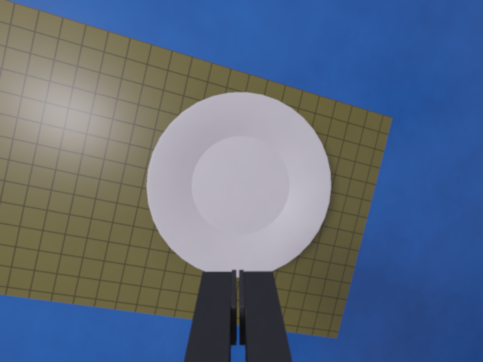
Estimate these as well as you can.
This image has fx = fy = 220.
How far away is the plate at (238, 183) from the hand's fingertips? Reply in plain English.
Answer: The gap is 139 mm.
To get the point at (388, 130) straight ahead of the gripper, up or down in its camera view? Reply in plain English.
Answer: The gripper should go up.
Tell me the distance from the camera to the point at (378, 166). Reply in plain English.
Answer: The camera is 254 mm from the point at (378, 166).
How far is the point at (378, 166) displaced vertically from the end effector's aim, in the end effector frame? Reply in plain English.
Answer: I'd say 9 mm up.
How far ahead of the fingertips is the point at (305, 283), measured along the gripper's pointing direction? Reply in plain English.
Answer: 122 mm ahead.
The point at (388, 130): how far in front of the fingers, along the direction the hand points? Reply in plain English.
Answer: 178 mm.
The point at (305, 283) left of the gripper?
Answer: No
